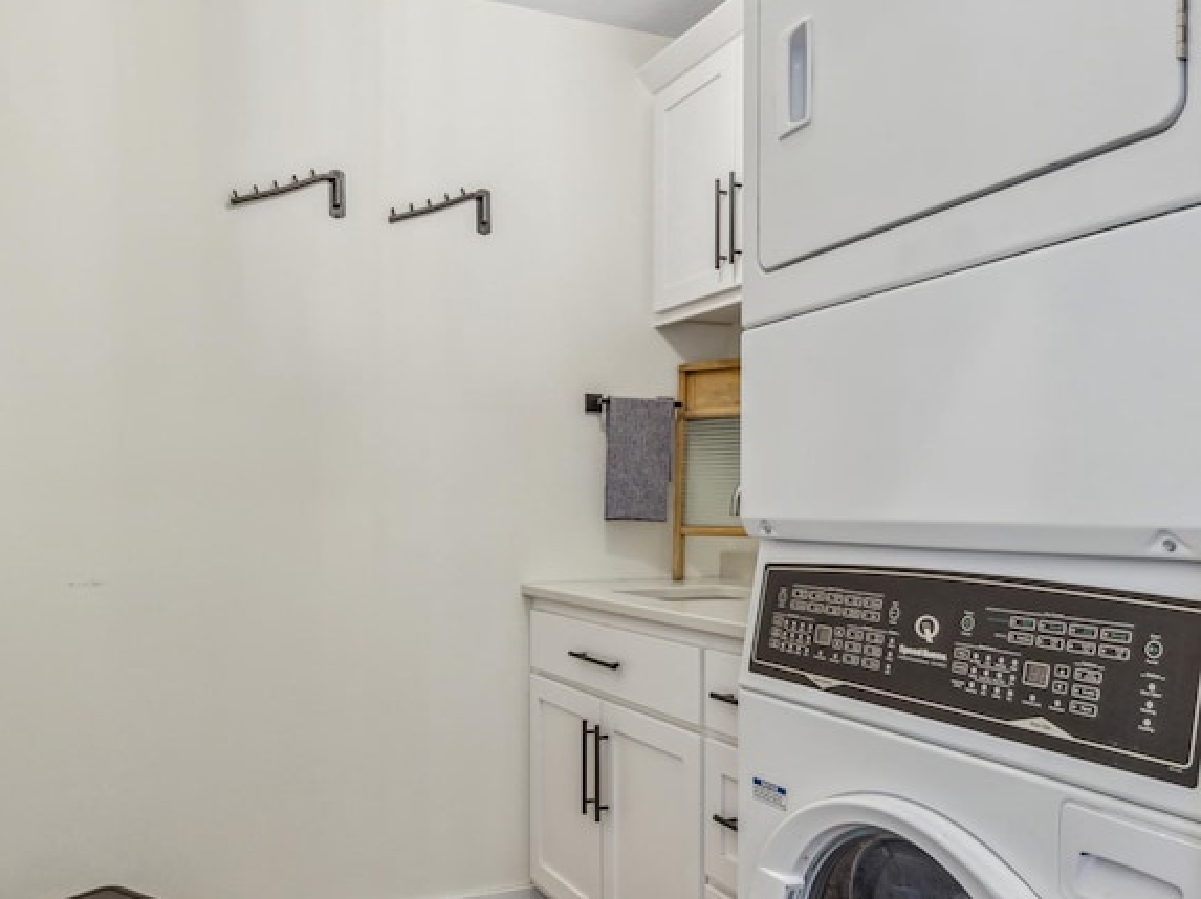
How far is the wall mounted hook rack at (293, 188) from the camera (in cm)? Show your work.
Edges: (229, 195), (346, 195)
Actual span ≈ 28.0 cm
Apparent span = 346 - 229 = 117 px
Focal length ≈ 1060 px
Depth = focal length · actual span / apparent span = 1060 · 28.0 / 117 = 253.7 cm
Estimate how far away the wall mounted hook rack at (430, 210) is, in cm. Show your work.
Edges: (389, 210), (492, 222)
Actual span ≈ 26.7 cm
Apparent span = √((492 - 389)² + (222 - 210)²) = 104 px
Depth = focal length · actual span / apparent span = 1060 · 26.7 / 104 = 272.1 cm
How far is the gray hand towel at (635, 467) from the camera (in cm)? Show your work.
Edges: (640, 398), (637, 522)
Actual span ≈ 33.4 cm
Apparent span = √((640 - 637)² + (522 - 398)²) = 124 px
Depth = focal length · actual span / apparent span = 1060 · 33.4 / 124 = 285.5 cm
